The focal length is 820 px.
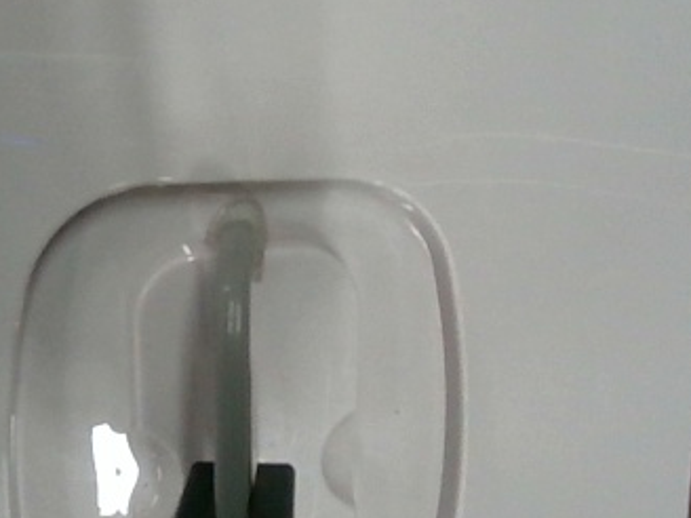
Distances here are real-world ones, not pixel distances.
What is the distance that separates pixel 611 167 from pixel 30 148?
131mm

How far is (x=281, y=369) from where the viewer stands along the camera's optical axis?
181mm

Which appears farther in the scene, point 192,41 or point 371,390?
point 371,390

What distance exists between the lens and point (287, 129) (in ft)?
0.564

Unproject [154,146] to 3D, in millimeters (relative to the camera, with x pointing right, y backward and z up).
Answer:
(-39, -165, 23)

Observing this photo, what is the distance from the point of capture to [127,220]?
0.166 m

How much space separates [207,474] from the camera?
15.5cm

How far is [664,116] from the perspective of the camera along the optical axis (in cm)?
19.5

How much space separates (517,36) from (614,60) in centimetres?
2.5

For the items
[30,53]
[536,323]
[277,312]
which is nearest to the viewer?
[30,53]

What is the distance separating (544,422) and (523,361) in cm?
1.7

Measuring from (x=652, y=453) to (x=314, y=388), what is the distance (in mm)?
90

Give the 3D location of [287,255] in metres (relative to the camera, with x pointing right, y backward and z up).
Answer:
(-0.013, -0.176, 0.001)

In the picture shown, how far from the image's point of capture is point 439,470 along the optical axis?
7.85 inches

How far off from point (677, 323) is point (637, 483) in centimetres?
4.1

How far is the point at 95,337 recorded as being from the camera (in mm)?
169

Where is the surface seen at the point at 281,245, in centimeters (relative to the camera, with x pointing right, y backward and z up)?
(-1.4, -17.6, 0.3)

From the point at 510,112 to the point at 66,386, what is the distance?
0.115 metres

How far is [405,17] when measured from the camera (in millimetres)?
174

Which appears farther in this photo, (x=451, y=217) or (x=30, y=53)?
(x=451, y=217)

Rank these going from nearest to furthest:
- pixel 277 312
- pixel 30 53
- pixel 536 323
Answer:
pixel 30 53
pixel 277 312
pixel 536 323

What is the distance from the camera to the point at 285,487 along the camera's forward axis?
0.497ft

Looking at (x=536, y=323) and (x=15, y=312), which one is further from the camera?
(x=536, y=323)
